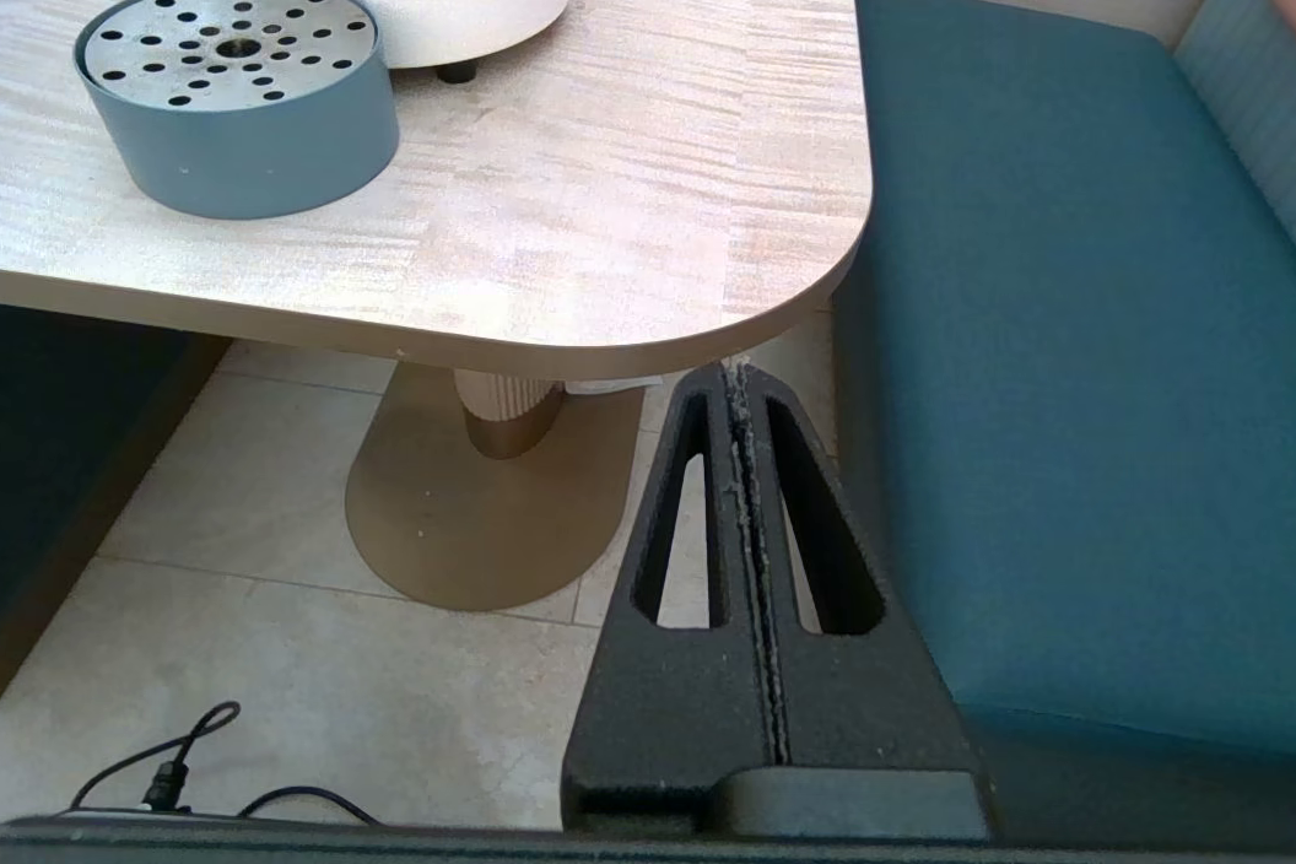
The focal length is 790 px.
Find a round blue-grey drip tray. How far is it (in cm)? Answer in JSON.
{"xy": [238, 98], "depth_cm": 31.2}
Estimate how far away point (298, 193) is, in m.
0.34
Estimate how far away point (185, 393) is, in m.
1.11
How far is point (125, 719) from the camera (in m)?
0.89
